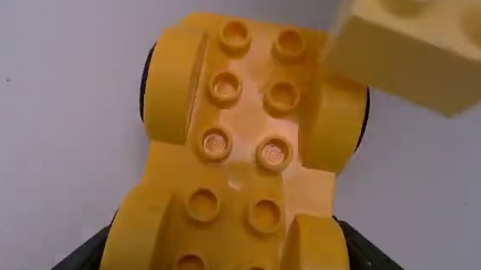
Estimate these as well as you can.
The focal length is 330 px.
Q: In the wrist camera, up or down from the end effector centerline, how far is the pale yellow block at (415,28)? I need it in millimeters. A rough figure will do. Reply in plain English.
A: Looks like 62 millimeters up.
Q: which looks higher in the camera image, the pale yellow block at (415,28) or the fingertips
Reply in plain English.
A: In the camera image, the pale yellow block at (415,28) appears higher than the fingertips.
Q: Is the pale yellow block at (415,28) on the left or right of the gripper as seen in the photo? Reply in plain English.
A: right
